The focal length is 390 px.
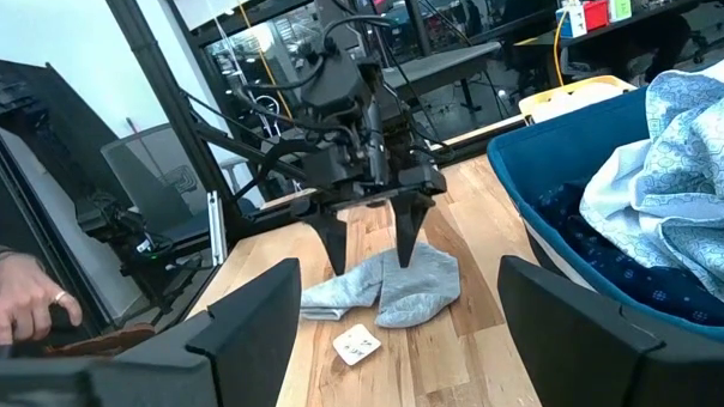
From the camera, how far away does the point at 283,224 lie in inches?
30.78

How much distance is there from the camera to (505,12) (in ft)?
10.067

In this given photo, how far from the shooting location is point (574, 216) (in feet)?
0.908

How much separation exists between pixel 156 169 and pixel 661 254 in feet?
9.846

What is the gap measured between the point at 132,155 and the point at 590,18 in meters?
2.985

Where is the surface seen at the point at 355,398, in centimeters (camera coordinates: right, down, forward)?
(-0.5, 15.7, 31.1)

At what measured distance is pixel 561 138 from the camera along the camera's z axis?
36.0cm

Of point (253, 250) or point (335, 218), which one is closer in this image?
point (335, 218)

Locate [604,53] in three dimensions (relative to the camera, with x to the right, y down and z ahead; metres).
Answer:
(1.478, -0.916, 2.311)

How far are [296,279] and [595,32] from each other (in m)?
2.609

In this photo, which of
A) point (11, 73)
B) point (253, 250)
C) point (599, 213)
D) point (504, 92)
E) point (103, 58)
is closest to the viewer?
point (599, 213)

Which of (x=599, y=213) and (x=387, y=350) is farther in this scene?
(x=387, y=350)

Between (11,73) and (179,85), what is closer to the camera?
(179,85)

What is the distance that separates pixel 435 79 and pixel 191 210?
2.278 m

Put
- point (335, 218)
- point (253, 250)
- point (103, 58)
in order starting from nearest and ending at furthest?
point (335, 218) < point (253, 250) < point (103, 58)

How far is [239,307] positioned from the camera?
73 millimetres

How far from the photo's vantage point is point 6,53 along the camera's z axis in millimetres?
2540

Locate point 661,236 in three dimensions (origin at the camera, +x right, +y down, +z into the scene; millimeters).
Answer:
(157, 17, 198)

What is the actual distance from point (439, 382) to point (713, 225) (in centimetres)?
20.2

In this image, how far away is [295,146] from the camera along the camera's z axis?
743mm

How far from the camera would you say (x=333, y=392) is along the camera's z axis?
1.064ft

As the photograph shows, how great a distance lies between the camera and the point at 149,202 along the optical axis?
8.710 feet

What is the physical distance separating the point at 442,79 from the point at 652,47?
205.2cm
